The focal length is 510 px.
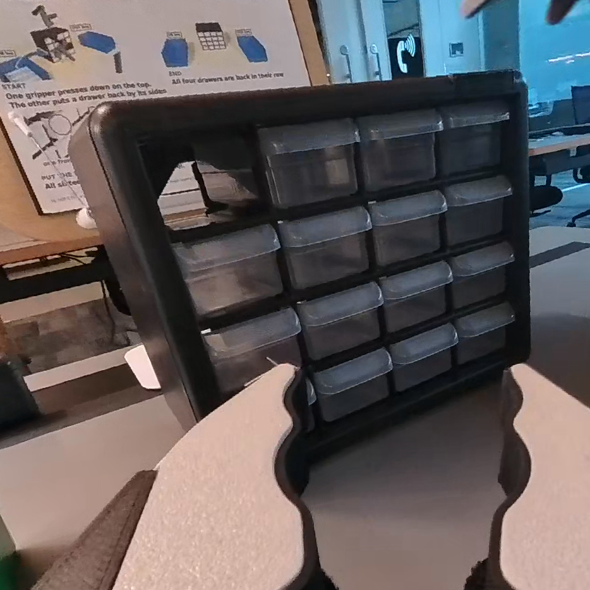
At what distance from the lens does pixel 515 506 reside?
71 mm

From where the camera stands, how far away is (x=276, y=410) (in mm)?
107

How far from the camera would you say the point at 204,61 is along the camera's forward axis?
57.7cm

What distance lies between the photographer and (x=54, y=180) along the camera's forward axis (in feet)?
1.726

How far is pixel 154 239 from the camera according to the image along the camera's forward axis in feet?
0.906

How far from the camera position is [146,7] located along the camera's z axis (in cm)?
56.3

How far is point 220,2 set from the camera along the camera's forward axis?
1.926ft

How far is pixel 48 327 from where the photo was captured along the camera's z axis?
12.924 ft
